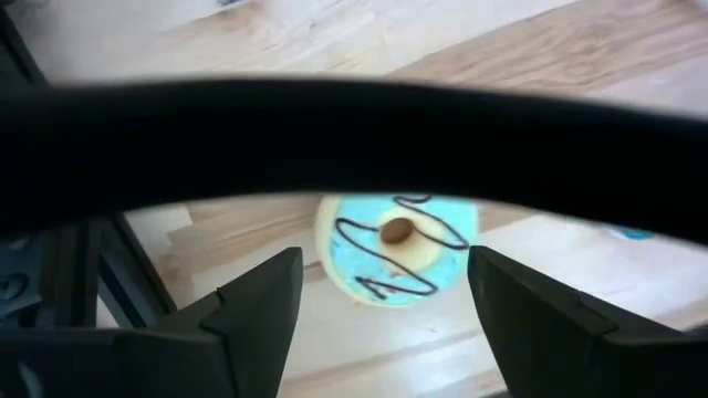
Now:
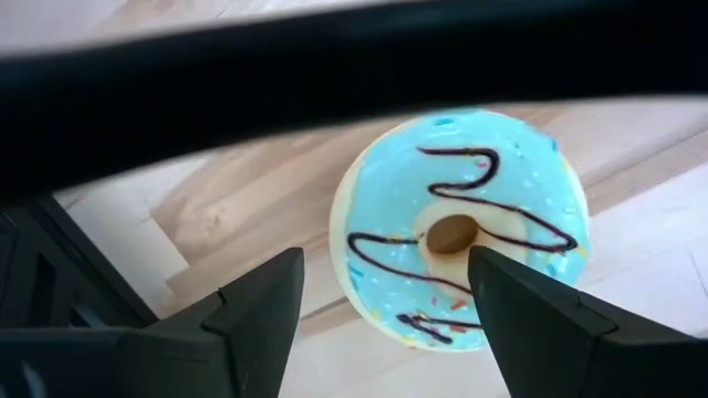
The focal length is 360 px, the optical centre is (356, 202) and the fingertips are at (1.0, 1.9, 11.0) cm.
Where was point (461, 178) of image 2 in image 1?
[414, 196]
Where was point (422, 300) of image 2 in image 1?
[373, 268]
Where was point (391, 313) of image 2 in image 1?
[352, 274]
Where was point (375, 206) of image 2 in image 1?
[357, 203]
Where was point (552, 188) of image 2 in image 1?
[462, 212]
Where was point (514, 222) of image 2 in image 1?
[438, 228]
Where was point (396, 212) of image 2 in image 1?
[369, 210]
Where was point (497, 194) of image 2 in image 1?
[432, 209]
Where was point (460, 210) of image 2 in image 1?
[408, 215]
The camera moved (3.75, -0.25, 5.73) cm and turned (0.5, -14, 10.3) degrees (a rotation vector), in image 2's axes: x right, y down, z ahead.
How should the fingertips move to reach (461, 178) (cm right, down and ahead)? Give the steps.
In image 1: (414, 196)
Lens distortion: small
With the camera's turn undone = (414, 196) rotated by (-0.5, 14, -10.3) degrees = (507, 179)
Parallax in x = 507 - 461 = 46 px
Pixels from centre = 507 - 356 = 151 px
Depth = (focal length * move right - pixels from centre * move ahead) / parallax = (360 * 3.75 - 151 * 5.73) / 46 = (1350 - 865.23) / 46 = 484.77 / 46 = 10.5 cm
Right of the camera = (x - centre x) * depth / focal length = (461 - 356) * 10.5 / 360 = 3.1 cm
Down from the camera = (y - centre y) * depth / focal length = (178 - 202) * 10.5 / 360 = -0.7 cm
Offset = (right, down, depth) - fingertips = (3.1, -0.7, 10.5) - (1.0, 1.9, 11.0) = (2.1, -2.6, -0.5) cm
Would closing now pinch that exact spot? no
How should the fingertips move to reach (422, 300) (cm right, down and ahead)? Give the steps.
In image 1: (373, 268)
Lens distortion: small
With the camera's turn undone = (373, 268) rotated by (-0.5, 14, -10.3) degrees = (476, 262)
Parallax in x = 476 - 422 = 54 px
Pixels from centre = 476 - 356 = 120 px
Depth = (focal length * move right - pixels from centre * move ahead) / parallax = (360 * 3.75 - 120 * 5.73) / 54 = (1350 - 687.6) / 54 = 662.4 / 54 = 12.3 cm
Right of the camera = (x - centre x) * depth / focal length = (422 - 356) * 12.3 / 360 = 2.3 cm
Down from the camera = (y - centre y) * depth / focal length = (300 - 202) * 12.3 / 360 = 3.3 cm
Offset = (right, down, depth) - fingertips = (2.3, 3.3, 12.3) - (1.0, 1.9, 11.0) = (1.3, 1.4, 1.3) cm
Would closing now pinch that exact spot? no
